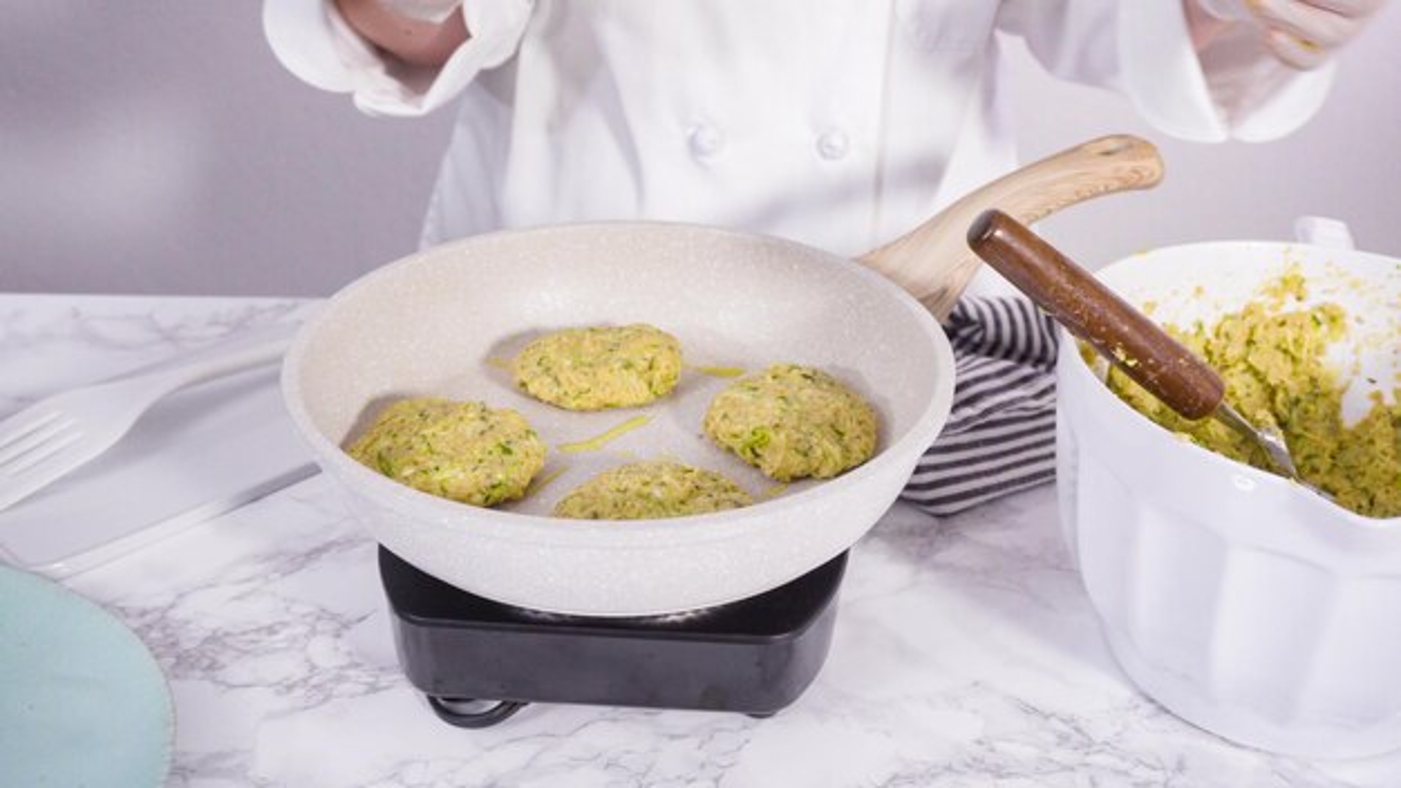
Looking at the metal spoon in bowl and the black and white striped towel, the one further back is the black and white striped towel.
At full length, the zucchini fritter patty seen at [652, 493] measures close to 0.077 meters.
